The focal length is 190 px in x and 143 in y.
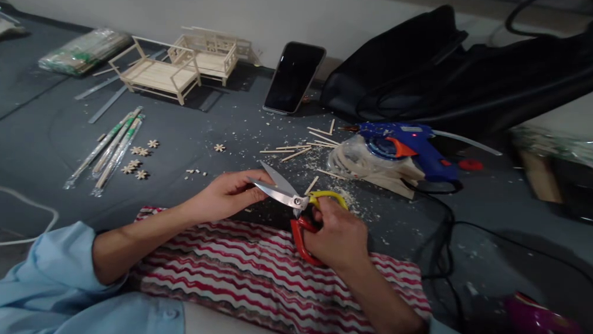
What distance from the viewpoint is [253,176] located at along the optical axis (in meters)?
0.229

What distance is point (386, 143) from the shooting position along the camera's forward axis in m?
0.302

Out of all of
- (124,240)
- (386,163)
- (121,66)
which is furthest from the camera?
(121,66)

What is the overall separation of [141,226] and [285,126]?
0.340 meters

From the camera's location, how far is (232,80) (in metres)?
0.427

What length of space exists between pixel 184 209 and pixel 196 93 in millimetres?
359

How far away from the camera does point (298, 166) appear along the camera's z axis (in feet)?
1.212

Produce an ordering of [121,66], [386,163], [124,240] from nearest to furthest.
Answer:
[124,240], [386,163], [121,66]

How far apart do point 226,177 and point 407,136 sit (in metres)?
0.242

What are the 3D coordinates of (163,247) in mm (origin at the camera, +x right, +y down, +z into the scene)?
(-188, 155, 239)

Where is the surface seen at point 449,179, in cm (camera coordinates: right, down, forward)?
(16.7, 1.7, 27.1)

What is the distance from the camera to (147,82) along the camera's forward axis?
1.002ft

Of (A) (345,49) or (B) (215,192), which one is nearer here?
(B) (215,192)

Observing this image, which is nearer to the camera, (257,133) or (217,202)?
(217,202)

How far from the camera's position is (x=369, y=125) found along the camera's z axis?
0.272 metres

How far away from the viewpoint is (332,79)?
0.420 m

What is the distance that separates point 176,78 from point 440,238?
0.624 meters

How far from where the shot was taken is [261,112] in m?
0.402

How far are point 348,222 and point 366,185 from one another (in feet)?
0.504

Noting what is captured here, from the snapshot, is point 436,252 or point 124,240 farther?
point 436,252

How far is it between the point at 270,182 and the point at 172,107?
0.331 metres

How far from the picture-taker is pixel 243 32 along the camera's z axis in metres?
0.497

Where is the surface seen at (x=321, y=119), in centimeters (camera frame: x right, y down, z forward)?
(5.2, -14.4, 44.1)
